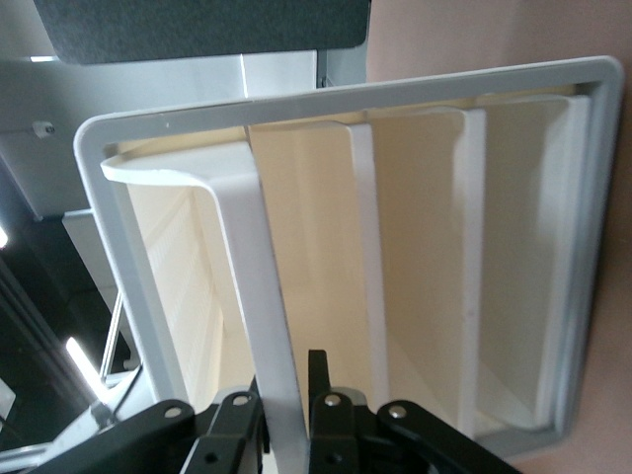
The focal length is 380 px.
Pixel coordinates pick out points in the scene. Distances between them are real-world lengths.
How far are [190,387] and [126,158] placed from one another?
147 mm

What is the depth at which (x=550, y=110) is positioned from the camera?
0.239 m

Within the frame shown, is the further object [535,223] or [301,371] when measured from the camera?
[301,371]

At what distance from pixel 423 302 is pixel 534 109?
162 millimetres

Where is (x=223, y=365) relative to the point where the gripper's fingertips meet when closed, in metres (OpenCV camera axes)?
(-0.084, 0.061, 0.214)

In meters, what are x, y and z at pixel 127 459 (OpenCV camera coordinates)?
(-0.047, 0.054, 0.094)

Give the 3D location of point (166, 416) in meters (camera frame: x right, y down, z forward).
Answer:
(-0.044, 0.050, 0.109)

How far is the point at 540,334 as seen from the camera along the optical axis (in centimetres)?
29.0

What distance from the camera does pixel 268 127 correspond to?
19.7 centimetres

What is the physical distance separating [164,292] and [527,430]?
29.8 centimetres

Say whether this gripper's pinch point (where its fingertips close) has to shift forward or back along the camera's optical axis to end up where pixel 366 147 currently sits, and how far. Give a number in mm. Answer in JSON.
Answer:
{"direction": "forward", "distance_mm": 41}

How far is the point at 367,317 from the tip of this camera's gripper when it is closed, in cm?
9.2

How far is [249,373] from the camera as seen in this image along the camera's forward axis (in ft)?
1.238

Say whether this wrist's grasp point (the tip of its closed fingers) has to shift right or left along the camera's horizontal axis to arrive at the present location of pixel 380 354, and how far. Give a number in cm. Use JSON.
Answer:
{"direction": "right", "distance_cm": 5.1}

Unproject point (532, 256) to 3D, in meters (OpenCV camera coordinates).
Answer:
(0.160, 0.011, 0.285)

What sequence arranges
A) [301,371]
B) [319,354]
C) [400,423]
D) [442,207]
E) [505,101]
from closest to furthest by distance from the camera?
[400,423]
[319,354]
[505,101]
[442,207]
[301,371]

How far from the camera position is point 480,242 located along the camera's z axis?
0.240 metres

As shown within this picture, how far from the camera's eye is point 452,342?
281mm

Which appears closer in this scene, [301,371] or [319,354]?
[319,354]

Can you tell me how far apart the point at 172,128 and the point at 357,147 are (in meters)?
0.094

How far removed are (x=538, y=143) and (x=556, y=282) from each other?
0.098m

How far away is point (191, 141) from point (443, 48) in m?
0.334

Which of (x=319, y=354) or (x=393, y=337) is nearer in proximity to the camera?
(x=319, y=354)

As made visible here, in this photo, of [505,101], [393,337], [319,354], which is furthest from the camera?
[393,337]

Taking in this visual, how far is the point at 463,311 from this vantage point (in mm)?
259

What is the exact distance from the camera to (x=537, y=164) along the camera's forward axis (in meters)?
0.266

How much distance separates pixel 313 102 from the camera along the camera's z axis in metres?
0.187
